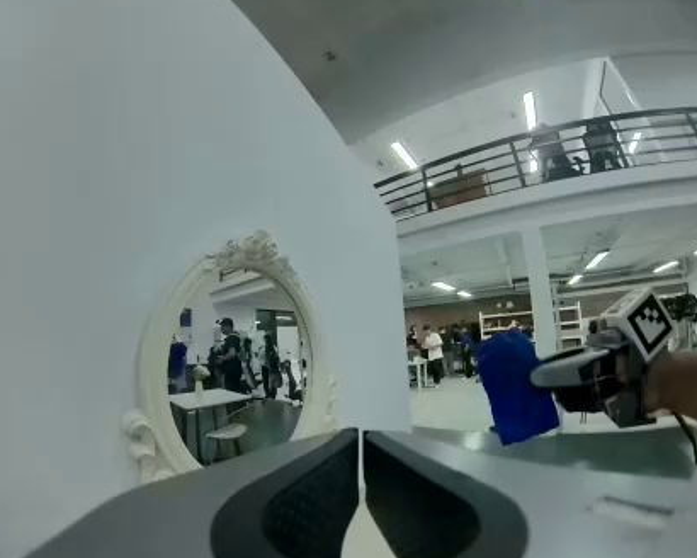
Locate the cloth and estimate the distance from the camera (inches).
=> (512, 387), 10.3 inches
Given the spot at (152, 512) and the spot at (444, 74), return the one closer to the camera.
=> The spot at (152, 512).
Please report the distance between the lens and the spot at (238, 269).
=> 26.5 inches.
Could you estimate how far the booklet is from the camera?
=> There isn't a booklet in this view.
